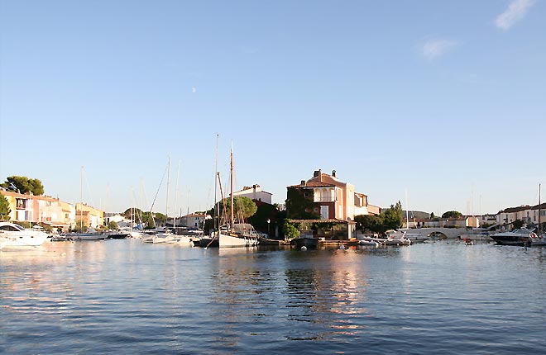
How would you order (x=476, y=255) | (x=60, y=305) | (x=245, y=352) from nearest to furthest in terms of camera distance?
(x=245, y=352) → (x=60, y=305) → (x=476, y=255)

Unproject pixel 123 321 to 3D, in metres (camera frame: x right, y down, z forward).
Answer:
(-5.87, 5.68, 20.97)

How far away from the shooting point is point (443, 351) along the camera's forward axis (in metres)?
16.8

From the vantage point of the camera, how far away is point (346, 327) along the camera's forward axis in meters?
20.2

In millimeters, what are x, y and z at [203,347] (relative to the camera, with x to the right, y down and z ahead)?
(-2224, 5473, 17172)

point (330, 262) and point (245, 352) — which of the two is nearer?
point (245, 352)

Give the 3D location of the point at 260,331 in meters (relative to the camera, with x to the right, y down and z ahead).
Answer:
(-0.47, 5.61, 19.39)

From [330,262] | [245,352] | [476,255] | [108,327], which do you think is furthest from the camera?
[476,255]

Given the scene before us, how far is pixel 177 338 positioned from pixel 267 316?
16.4 ft

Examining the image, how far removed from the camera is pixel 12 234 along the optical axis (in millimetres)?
70125

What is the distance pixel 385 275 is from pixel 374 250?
40.2 metres

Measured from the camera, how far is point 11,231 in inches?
2793

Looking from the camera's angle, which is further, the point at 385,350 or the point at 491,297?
the point at 491,297

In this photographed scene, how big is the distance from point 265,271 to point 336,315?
20511mm

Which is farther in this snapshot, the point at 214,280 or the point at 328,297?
the point at 214,280

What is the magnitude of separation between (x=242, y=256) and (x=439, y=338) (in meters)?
45.3

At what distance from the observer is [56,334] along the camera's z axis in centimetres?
1870

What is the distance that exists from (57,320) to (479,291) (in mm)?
22464

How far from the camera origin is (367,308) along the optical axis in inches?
966

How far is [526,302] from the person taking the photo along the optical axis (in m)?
26.4

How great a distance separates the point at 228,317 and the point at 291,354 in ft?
20.4

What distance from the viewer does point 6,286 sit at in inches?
1236

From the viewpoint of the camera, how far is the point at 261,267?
47031mm
